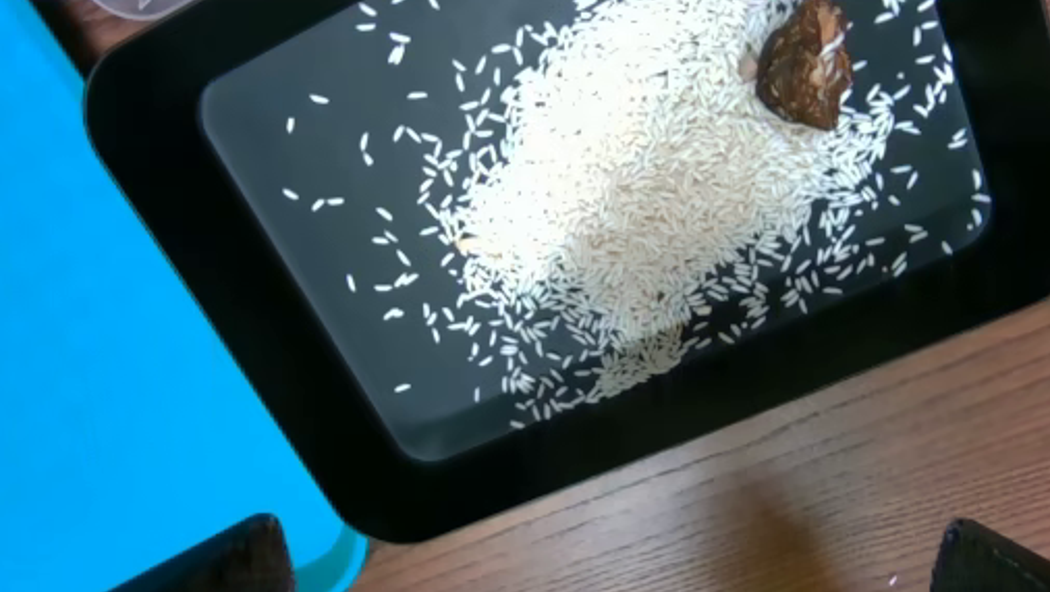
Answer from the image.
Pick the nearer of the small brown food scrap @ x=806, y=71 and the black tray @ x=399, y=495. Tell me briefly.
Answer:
The small brown food scrap, it seems.
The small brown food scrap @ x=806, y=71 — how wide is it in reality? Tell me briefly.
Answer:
Best guess: 2.9 cm.
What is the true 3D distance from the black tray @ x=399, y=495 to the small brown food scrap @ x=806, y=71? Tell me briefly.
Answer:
Roughly 21.1 cm in a straight line.
